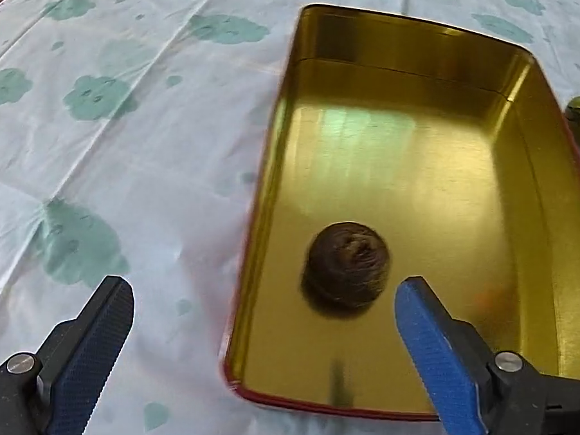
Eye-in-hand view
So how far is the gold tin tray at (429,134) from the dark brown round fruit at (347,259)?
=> My estimate is 124 mm.
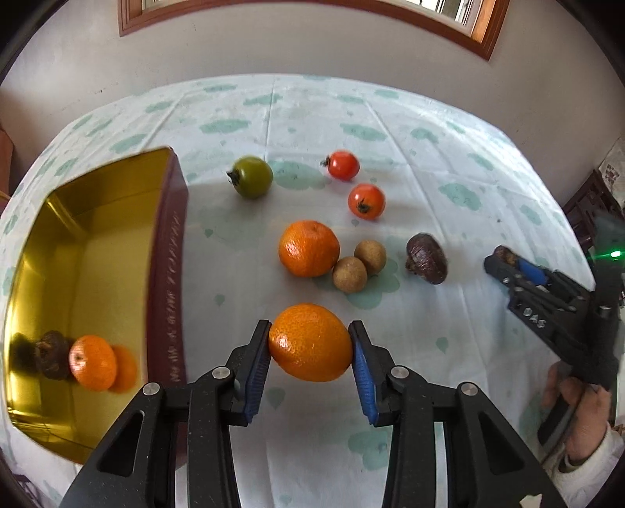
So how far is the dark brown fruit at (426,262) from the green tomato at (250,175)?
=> My estimate is 150 mm.
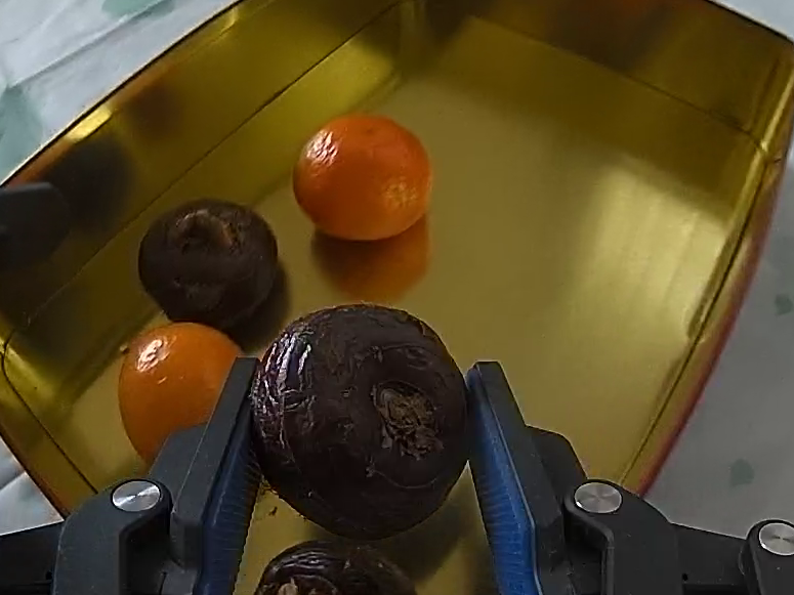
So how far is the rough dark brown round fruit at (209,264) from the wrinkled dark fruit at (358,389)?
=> My estimate is 82 mm.
